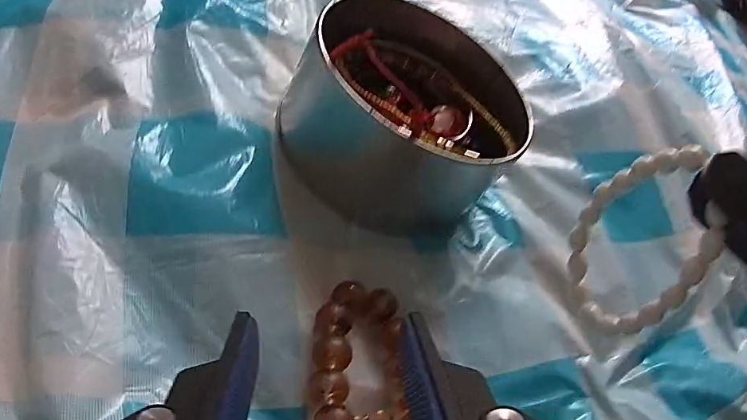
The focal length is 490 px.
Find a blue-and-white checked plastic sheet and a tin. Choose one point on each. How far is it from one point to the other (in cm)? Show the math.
Blue-and-white checked plastic sheet: at (8, 162), depth ≈ 15.8 cm
Tin: at (375, 179), depth ≈ 17.5 cm
Offset in the image plane ≈ 13.8 cm
Depth offset = 17.5 − 15.8 = 1.7 cm
Total distance = √(offset in the image plane² + depth offset²) = √(13.8² + 1.7²) = 13.9 cm
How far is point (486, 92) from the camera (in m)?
0.216
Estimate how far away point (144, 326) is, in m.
0.138
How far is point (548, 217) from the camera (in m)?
0.219
